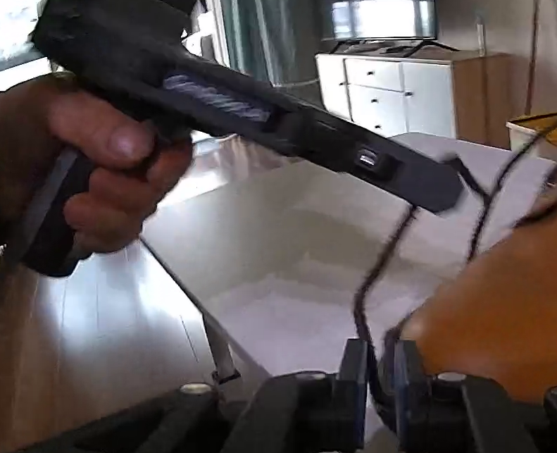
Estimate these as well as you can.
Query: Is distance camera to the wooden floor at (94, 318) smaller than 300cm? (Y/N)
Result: Y
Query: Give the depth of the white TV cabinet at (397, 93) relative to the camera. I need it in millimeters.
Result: 2339mm
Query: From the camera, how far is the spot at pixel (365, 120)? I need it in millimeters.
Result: 2714mm
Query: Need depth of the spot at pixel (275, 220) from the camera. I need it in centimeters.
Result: 48.6cm
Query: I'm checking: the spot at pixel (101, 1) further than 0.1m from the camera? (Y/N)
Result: Y
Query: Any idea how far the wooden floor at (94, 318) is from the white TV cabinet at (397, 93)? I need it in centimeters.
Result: 162.7cm
